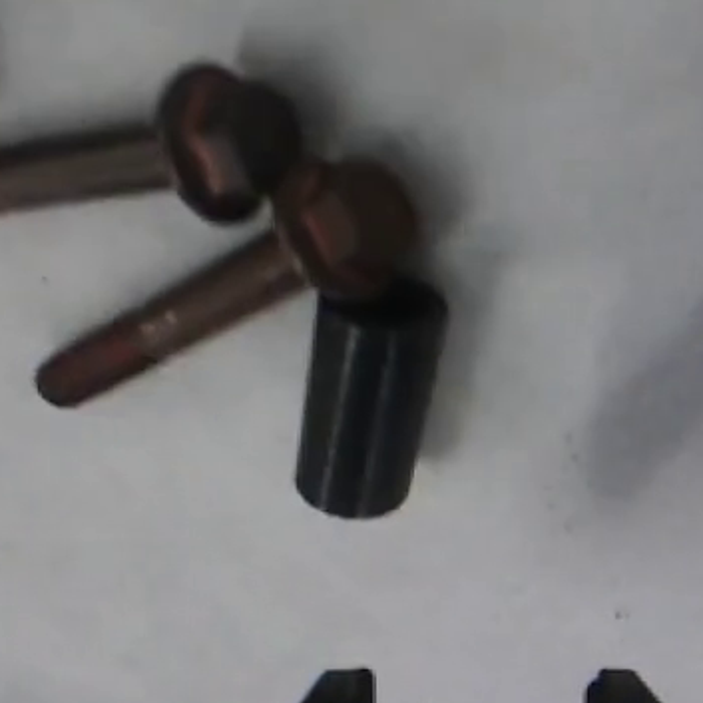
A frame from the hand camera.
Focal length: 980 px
Can you estimate how long the black sleeve is (centimeters)? Roughly is fine.
Approximately 3 centimetres.
Let me check the distance from the rusty bolt located at (208, 297) to the black sleeve located at (369, 399). Use centimeters. Roughly is fine.
Approximately 3 centimetres.
would the black sleeve be more than 3 centimetres across
No.
